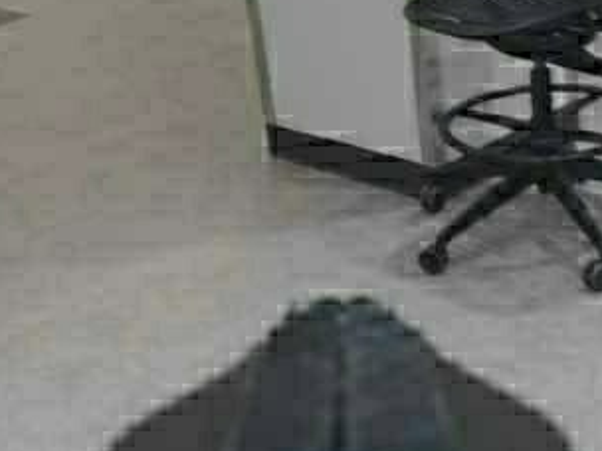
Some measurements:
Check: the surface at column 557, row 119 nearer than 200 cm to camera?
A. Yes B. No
B. No
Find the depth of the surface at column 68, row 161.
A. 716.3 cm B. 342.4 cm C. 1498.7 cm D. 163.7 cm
B. 342.4 cm
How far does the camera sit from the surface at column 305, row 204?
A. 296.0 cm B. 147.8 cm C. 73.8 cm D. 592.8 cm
A. 296.0 cm
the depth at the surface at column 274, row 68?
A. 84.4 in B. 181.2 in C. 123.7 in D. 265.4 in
C. 123.7 in
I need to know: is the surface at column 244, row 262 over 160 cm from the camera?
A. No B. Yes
B. Yes
